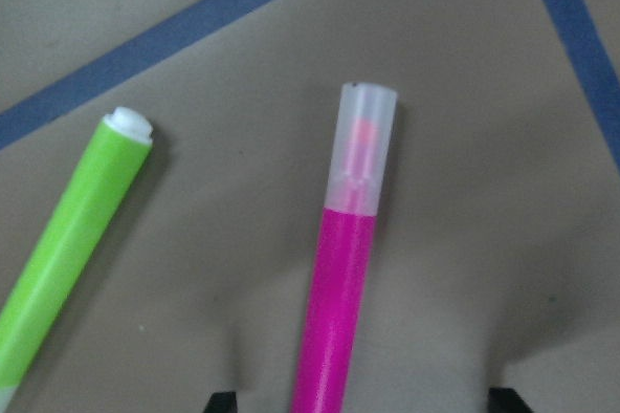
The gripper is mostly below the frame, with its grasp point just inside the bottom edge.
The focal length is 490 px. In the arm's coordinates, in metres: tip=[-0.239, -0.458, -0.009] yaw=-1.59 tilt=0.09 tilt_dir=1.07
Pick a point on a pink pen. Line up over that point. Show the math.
Pink pen: at (339, 327)
Spot straight below the gripper: (360, 408)
Gap right in the picture ≈ -0.005 m
Gap up in the picture ≈ 0.032 m
Picture right, in the arm's axes = (cos(yaw), sin(yaw)) = (cos(-1.59), sin(-1.59)) = (-0.019, -1.000)
Picture up, in the arm's axes = (-sin(yaw), cos(yaw)) = (1.000, -0.019)
Move = gap right × picture right + gap up × picture up = -0.005 × (-0.019, -1.000) + 0.032 × (1.000, -0.019) = (0.032, 0.004) m
Goal = tip + move = (-0.239, -0.458) + (0.032, 0.004) = (-0.207, -0.454) m
Distance to move = √(0.032² + 0.004²) = 0.032 m
Lined up before moving (within 0.02 m)? 0.032 ≥ 0.02, so no
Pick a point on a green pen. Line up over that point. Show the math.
Green pen: at (66, 254)
Spot straight below the gripper: (360, 408)
Gap right in the picture ≈ -0.086 m
Gap up in the picture ≈ 0.054 m
Picture right, in the arm's axes = (cos(yaw), sin(yaw)) = (cos(-1.59), sin(-1.59)) = (-0.019, -1.000)
Picture up, in the arm's axes = (-sin(yaw), cos(yaw)) = (1.000, -0.019)
Move = gap right × picture right + gap up × picture up = -0.086 × (-0.019, -1.000) + 0.054 × (1.000, -0.019) = (0.056, 0.085) m
Goal = tip + move = (-0.239, -0.458) + (0.056, 0.085) = (-0.183, -0.373) m
Distance to move = √(0.056² + 0.085²) = 0.102 m
Lined up before moving (within 0.02 m)? 0.102 ≥ 0.02, so no
